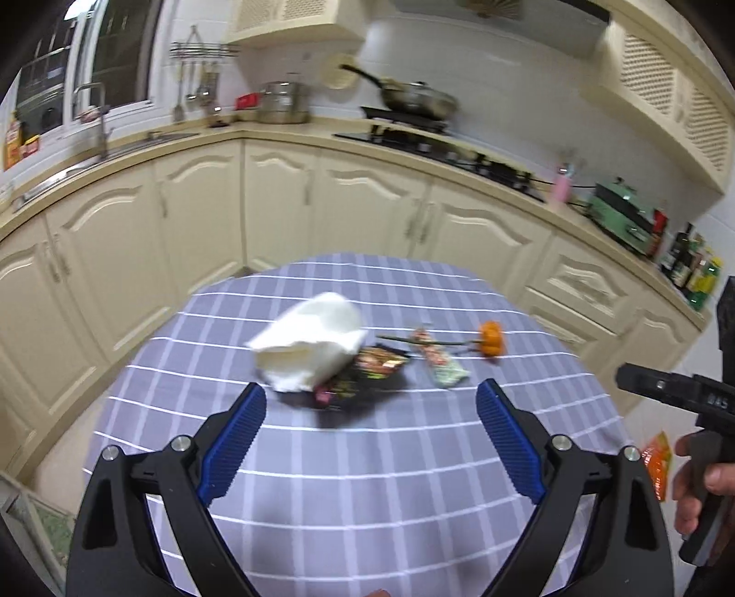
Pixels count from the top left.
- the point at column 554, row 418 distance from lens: 23 cm.
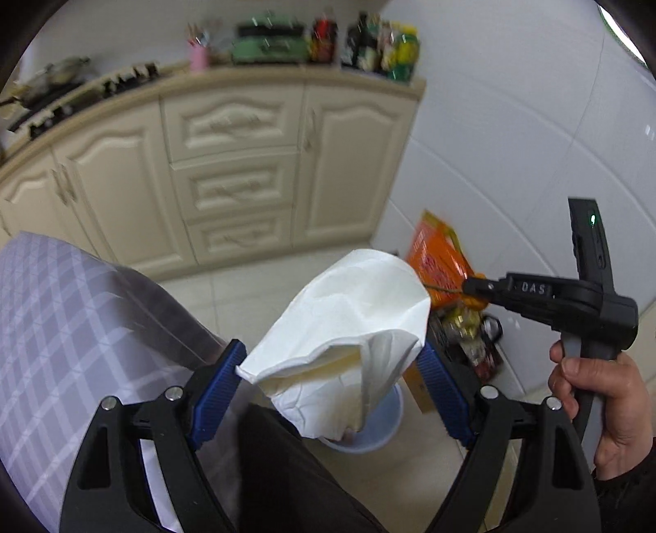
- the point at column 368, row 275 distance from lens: 12 cm.
